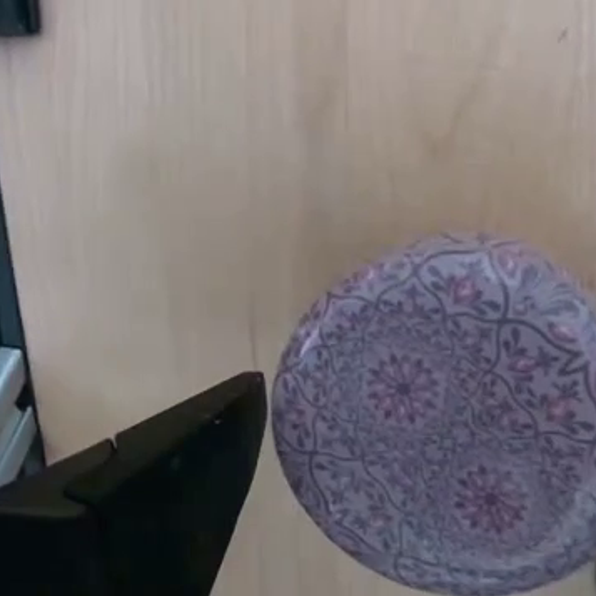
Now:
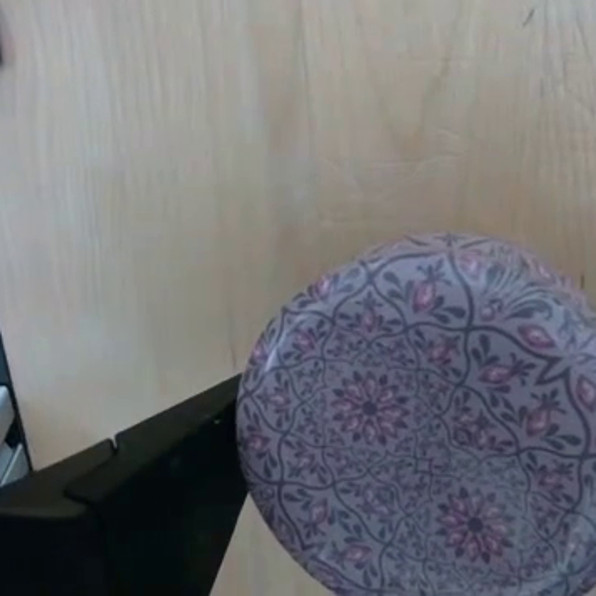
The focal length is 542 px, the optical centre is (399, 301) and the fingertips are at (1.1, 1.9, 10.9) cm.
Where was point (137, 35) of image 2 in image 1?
[182, 18]
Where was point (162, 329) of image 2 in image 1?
[184, 306]
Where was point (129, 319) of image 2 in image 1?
[151, 294]
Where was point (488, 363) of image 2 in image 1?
[516, 353]
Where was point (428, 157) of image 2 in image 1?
[457, 158]
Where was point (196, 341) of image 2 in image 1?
[216, 322]
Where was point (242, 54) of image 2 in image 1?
[285, 45]
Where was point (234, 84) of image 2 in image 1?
[274, 73]
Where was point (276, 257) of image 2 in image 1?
[302, 243]
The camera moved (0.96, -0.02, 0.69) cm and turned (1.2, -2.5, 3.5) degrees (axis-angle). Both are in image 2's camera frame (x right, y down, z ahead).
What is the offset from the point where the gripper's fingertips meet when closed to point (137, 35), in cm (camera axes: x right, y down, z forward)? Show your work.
Match in image 1: (182, 18)
Lens distortion: small
With the camera's turn undone = (182, 18) rotated by (-1.2, 2.5, -3.5) degrees = (195, 50)
Disparity in x = 195 - 137 = 58 px
Pixels from centre = 195 - 399 = -204 px
Depth = (focal length * move right - pixels from centre * move ahead) / disparity = (542 * 0.96 - (-204) * 0.69) / 58 = (520.32 - (-140.76)) / 58 = 661.08 / 58 = 11.4 cm
Right of the camera = (x - centre x) * depth / focal length = (137 - 399) * 11.4 / 542 = -5.5 cm
Down from the camera = (y - centre y) * depth / focal length = (35 - 301) * 11.4 / 542 = -5.6 cm
From the fingertips = (right, down, depth) - fingertips = (-5.5, -5.6, 11.4) - (1.1, 1.9, 10.9) = (-6.6, -7.5, 0.5) cm
Between the fingers? no
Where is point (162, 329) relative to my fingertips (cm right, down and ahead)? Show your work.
Match in image 1: (184, 306)
Lens distortion: small
With the camera's turn undone = (184, 306) rotated by (-1.2, 2.5, -3.5) degrees = (212, 329)
Disparity in x = 212 - 162 = 50 px
Pixels from centre = 212 - 399 = -187 px
Depth = (focal length * move right - pixels from centre * move ahead) / disparity = (542 * 0.96 - (-187) * 0.69) / 50 = (520.32 - (-129.03)) / 50 = 649.35 / 50 = 13.0 cm
Right of the camera = (x - centre x) * depth / focal length = (162 - 399) * 13.0 / 542 = -5.7 cm
Down from the camera = (y - centre y) * depth / focal length = (329 - 301) * 13.0 / 542 = 0.7 cm
From the fingertips = (right, down, depth) - fingertips = (-5.7, 0.7, 13.0) - (1.1, 1.9, 10.9) = (-6.8, -1.2, 2.1) cm
Between the fingers? no
